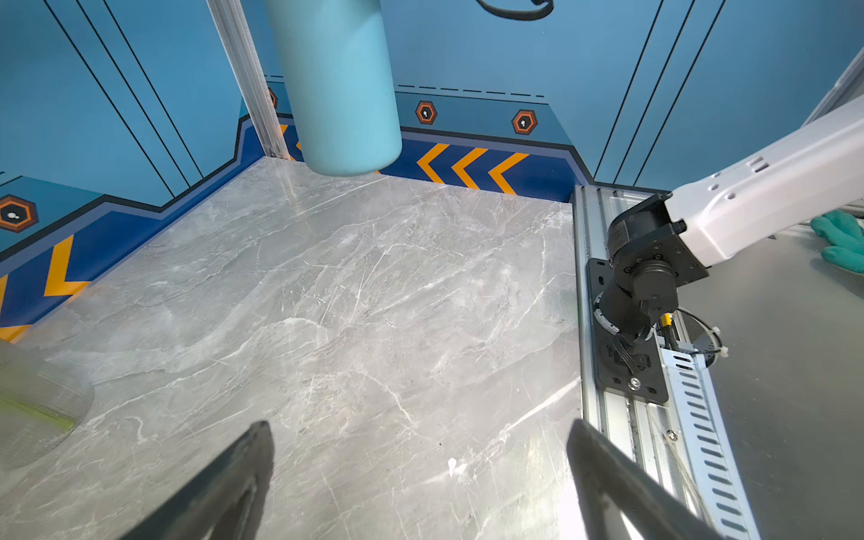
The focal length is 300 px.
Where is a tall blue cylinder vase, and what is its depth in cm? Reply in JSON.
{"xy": [328, 34], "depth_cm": 21.3}
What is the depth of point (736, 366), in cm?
35.3
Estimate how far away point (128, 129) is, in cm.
51.0
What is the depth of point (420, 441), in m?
0.308
